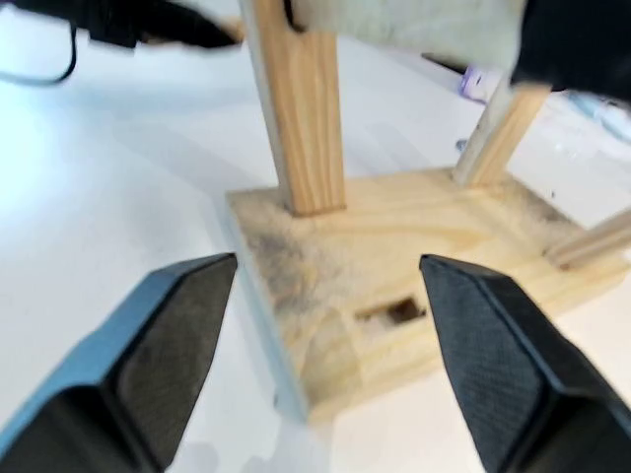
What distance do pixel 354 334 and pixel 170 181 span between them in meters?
0.168

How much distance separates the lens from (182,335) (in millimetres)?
69

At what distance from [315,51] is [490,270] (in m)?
0.128

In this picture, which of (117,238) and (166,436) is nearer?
(166,436)

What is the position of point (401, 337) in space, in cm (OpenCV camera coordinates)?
(3.9, 4.1, 14.4)

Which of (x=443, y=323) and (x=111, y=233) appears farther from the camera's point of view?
(x=111, y=233)

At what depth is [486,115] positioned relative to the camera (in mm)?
226

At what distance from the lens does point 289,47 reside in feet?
0.451

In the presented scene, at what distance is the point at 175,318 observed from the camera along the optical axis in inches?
2.59

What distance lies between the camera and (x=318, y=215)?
19.4 centimetres

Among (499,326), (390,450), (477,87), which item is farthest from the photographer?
(477,87)

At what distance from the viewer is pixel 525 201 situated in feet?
0.808

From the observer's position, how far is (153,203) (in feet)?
0.647

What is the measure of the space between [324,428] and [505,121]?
23.4cm

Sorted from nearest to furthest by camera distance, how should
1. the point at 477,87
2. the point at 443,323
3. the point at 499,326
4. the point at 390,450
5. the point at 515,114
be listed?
1. the point at 499,326
2. the point at 443,323
3. the point at 390,450
4. the point at 515,114
5. the point at 477,87

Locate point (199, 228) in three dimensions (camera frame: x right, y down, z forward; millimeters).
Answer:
(-76, -15, 190)

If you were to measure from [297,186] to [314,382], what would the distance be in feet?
0.364

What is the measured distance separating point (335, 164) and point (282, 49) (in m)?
0.066

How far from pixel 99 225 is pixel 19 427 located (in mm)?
169

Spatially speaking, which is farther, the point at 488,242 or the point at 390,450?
the point at 488,242

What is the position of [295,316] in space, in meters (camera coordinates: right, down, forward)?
(-0.012, 0.031, 0.143)

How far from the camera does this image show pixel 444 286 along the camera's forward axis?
85mm

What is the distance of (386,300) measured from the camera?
0.515 ft
